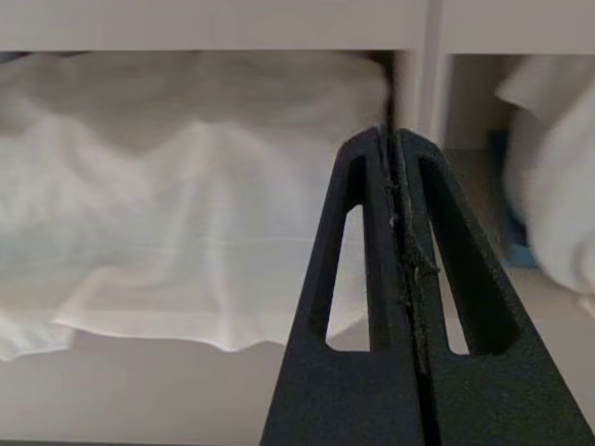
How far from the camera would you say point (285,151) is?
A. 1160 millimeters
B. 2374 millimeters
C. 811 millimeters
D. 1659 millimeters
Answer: C
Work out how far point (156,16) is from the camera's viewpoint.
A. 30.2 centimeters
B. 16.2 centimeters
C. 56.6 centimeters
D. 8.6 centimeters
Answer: C
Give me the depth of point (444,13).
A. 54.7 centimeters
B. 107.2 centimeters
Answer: A
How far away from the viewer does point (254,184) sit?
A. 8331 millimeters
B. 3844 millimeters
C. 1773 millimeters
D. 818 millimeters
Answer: D
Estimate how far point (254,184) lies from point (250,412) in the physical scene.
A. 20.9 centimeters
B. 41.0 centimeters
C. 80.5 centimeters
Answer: B
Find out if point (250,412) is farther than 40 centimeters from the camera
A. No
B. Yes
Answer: B
